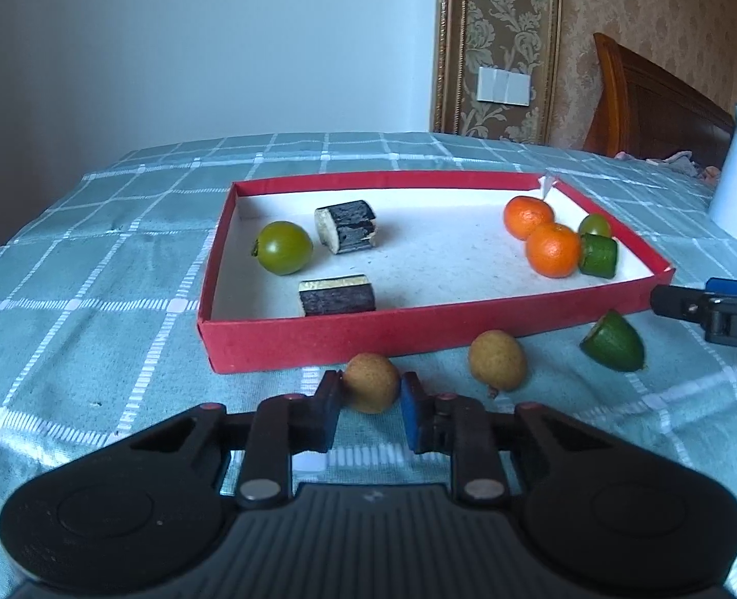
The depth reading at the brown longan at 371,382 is 0.144 m.
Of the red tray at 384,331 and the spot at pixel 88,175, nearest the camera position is the red tray at 384,331.
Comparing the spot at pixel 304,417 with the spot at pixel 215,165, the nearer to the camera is the spot at pixel 304,417.
